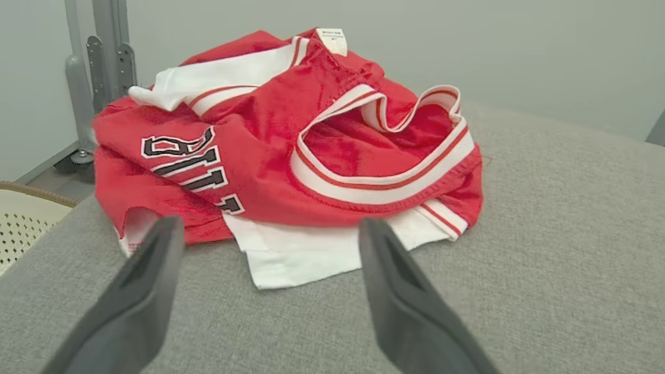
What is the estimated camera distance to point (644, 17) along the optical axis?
72.0 cm

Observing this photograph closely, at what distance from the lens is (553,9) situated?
0.735 m

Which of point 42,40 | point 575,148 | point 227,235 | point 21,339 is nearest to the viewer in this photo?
point 21,339

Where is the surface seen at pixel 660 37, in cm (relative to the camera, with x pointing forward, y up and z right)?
(73.0, 21.8, 47.6)

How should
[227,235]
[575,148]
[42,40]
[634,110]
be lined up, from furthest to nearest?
[634,110], [42,40], [575,148], [227,235]

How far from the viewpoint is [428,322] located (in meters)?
0.081

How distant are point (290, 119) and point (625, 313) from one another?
23.1 cm

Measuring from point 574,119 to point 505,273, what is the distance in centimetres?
63.2

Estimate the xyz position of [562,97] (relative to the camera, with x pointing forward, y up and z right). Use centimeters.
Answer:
(79.8, 14.5, 37.1)

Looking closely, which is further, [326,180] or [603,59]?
[603,59]

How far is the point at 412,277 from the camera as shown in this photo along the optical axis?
0.302ft

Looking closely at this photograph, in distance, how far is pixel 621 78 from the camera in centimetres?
76.8

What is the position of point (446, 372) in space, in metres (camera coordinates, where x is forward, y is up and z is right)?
(0.073, -0.030, 0.018)

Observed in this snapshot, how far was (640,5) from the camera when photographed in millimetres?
713

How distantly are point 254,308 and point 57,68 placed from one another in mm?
696

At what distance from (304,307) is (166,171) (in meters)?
0.125

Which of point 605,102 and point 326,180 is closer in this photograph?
point 326,180

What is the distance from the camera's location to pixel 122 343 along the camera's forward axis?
0.069 metres

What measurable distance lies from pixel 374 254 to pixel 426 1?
74.1cm

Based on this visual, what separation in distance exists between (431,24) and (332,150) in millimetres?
535

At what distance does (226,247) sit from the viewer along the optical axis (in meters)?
0.258

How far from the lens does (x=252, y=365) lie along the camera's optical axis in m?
0.205

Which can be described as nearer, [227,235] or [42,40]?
[227,235]
